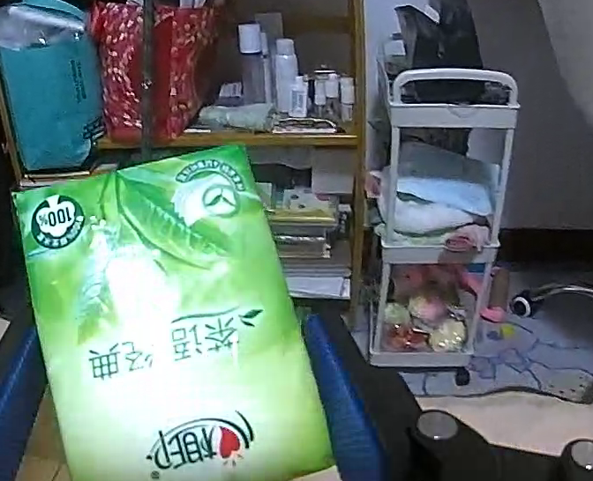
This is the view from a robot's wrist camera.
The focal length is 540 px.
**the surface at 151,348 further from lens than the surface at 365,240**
nope

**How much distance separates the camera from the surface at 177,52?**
867 mm

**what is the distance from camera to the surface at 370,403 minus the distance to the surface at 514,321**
-1046 mm

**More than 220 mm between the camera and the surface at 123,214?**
nope

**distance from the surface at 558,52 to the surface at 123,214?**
931 mm

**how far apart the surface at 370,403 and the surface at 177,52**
878 mm

